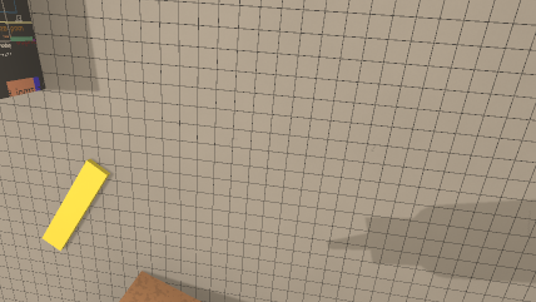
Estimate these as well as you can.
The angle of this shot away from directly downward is 19 degrees.
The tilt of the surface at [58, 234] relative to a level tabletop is 0 degrees.
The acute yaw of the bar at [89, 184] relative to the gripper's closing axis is 52 degrees.
